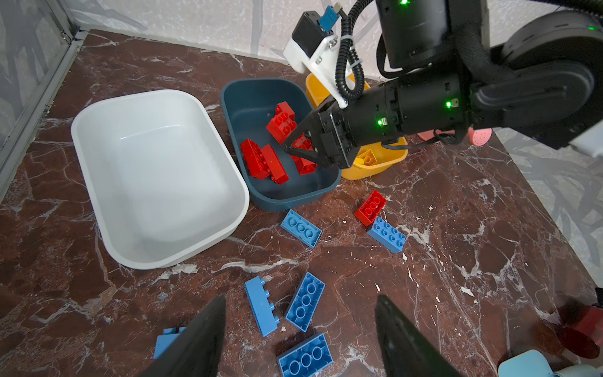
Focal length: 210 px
Would a move to the left bring the gripper in line with the white tub at (170,258)?

Yes

How much further along its pointing direction must the tool tip go to reach the level of the white tub at (170,258)?

117 mm

